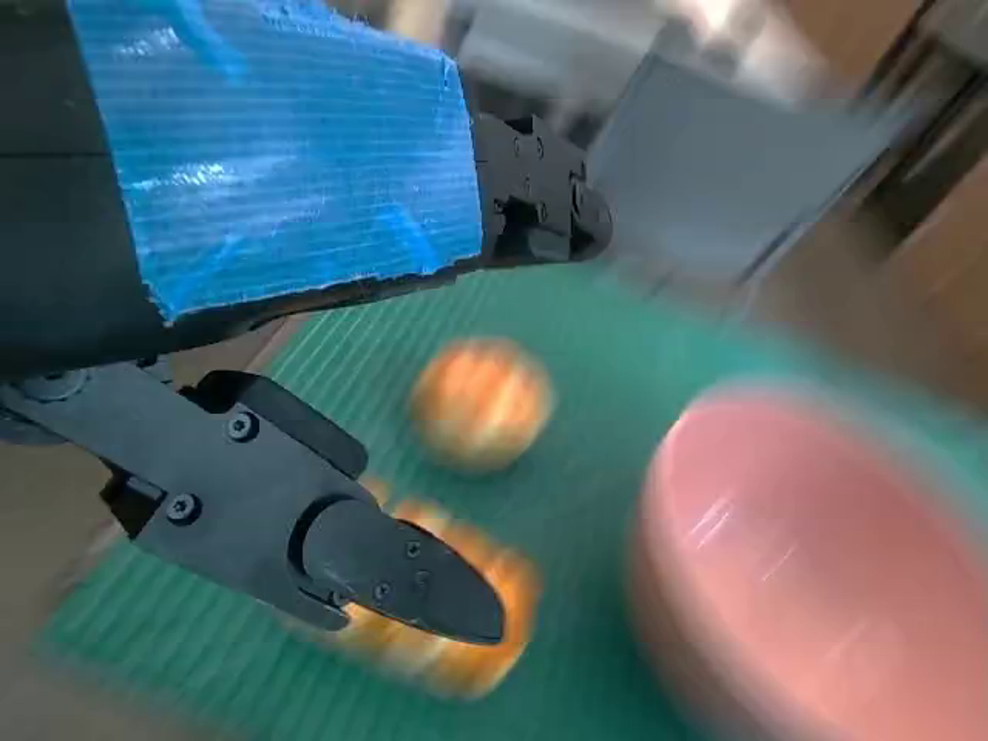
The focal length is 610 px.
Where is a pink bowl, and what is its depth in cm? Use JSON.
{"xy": [811, 590], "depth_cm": 32.2}
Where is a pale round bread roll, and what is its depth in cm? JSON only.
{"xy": [482, 397], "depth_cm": 32.3}
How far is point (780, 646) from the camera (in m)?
0.307
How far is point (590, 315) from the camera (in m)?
0.451
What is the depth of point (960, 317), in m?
2.020
